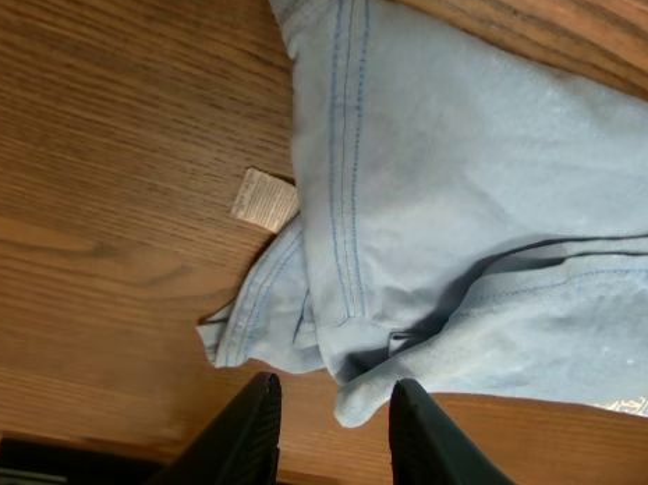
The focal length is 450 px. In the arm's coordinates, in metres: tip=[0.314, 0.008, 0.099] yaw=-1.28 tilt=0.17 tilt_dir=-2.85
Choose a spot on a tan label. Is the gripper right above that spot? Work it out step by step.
Tan label: at (264, 206)
Spot straight below the gripper: (337, 182)
Offset right in the image ≈ -0.032 m
Offset up in the image ≈ -0.023 m
Image right, in the arm's axes = (cos(yaw), sin(yaw)) = (cos(-1.28), sin(-1.28)) = (0.287, -0.958)
Image up, in the arm's axes = (-sin(yaw), cos(yaw)) = (0.958, 0.287)
Move = offset right × image right + offset up × image up = -0.032 × (0.287, -0.958) + (-0.023) × (0.958, 0.287) = (-0.031, 0.024) m
Goal = tip + move = (0.314, 0.008) + (-0.031, 0.024) = (0.283, 0.032) m
Distance to move = √((-0.031)² + 0.024²) = 0.039 m
Lined up (within 0.02 m)? 0.039 ≥ 0.02, so no
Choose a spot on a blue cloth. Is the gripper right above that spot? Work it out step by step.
Blue cloth: at (527, 254)
Spot straight below the gripper: (337, 182)
Offset right in the image ≈ 0.080 m
Offset up in the image ≈ -0.033 m
Image right, in the arm's axes = (cos(yaw), sin(yaw)) = (cos(-1.28), sin(-1.28)) = (0.287, -0.958)
Image up, in the arm's axes = (-sin(yaw), cos(yaw)) = (0.958, 0.287)
Move = offset right × image right + offset up × image up = 0.080 × (0.287, -0.958) + (-0.033) × (0.958, 0.287) = (-0.009, -0.086) m
Goal = tip + move = (0.314, 0.008) + (-0.009, -0.086) = (0.305, -0.078) m
Distance to move = √((-0.009)² + (-0.086)²) = 0.086 m
Lined up (within 0.02 m)? 0.086 ≥ 0.02, so no
